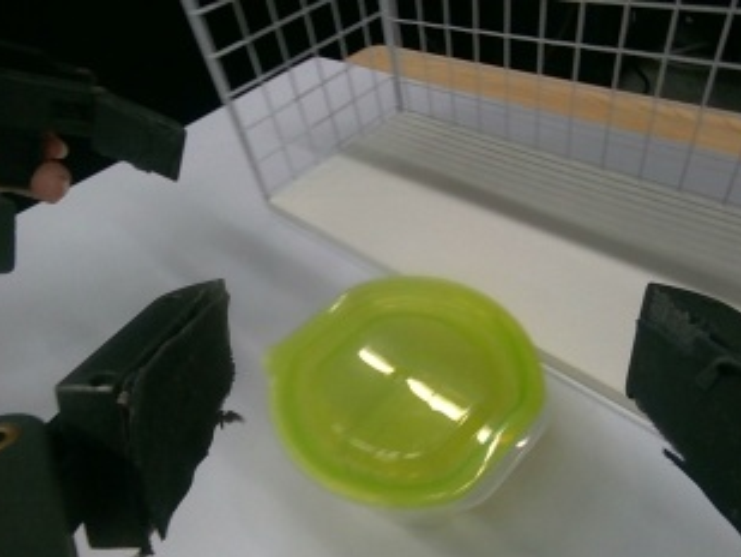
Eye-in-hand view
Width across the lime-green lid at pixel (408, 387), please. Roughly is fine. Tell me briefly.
About 10 cm, judging by the image.

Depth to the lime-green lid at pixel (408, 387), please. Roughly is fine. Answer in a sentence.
The camera is 21 cm from the lime-green lid at pixel (408, 387).

